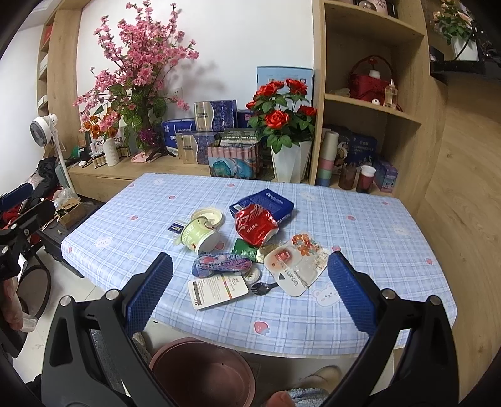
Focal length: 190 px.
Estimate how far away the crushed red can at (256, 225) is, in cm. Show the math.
True span ≈ 9.2 cm
Edges: (243, 209), (268, 240)
Span in pixels = sqrt((268 - 243)^2 + (240 - 209)^2) = 40 px
Distance = focal length * true span / span in pixels = 190 * 9.2 / 40 = 43.7 cm
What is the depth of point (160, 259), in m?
0.094
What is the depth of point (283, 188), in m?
0.717
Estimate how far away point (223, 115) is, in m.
0.871
